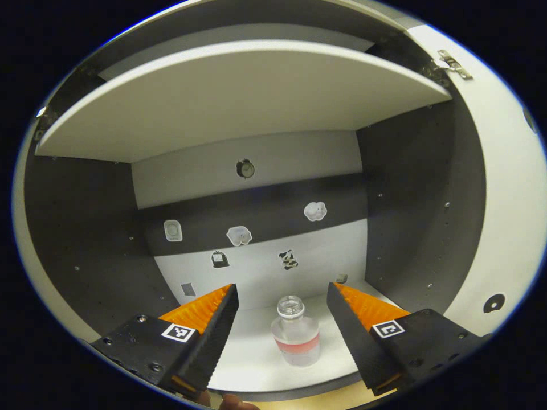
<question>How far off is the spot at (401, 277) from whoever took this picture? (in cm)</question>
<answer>It's about 26.5 centimetres away.</answer>
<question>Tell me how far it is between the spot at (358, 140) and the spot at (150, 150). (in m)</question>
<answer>Looks like 0.419 metres.</answer>
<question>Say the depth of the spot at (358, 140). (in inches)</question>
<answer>13.8 inches, roughly.</answer>
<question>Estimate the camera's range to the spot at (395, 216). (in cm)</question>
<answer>It's about 28.5 centimetres away.</answer>
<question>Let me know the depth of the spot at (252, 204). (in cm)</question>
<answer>33.6 centimetres or so.</answer>
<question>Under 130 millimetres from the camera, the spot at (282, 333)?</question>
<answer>no</answer>
